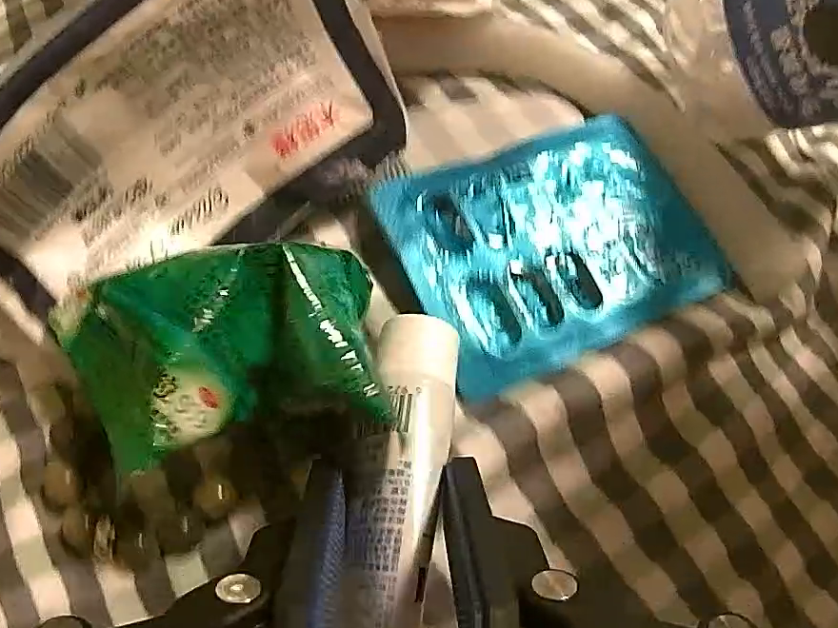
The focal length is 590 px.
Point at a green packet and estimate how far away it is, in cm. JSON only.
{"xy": [187, 344], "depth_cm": 10.3}
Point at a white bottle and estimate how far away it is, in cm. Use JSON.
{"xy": [743, 66], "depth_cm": 14.0}
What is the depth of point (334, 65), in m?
0.145
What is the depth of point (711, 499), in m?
0.132
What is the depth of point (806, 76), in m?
0.124
